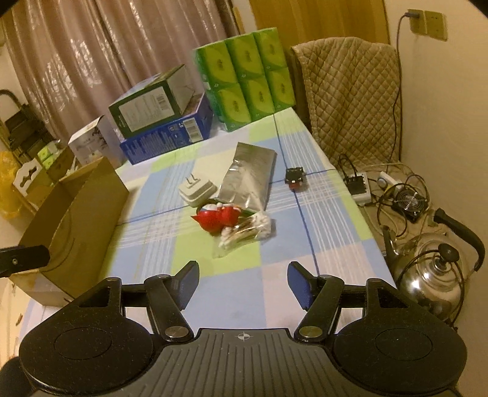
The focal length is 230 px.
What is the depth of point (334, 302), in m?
0.071
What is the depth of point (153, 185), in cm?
54.1
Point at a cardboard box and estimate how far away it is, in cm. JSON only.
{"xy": [160, 100], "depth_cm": 53.1}
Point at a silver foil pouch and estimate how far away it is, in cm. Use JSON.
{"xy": [244, 188], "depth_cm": 38.3}
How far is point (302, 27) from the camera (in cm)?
53.8
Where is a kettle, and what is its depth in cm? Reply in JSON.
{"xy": [429, 269], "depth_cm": 34.6}
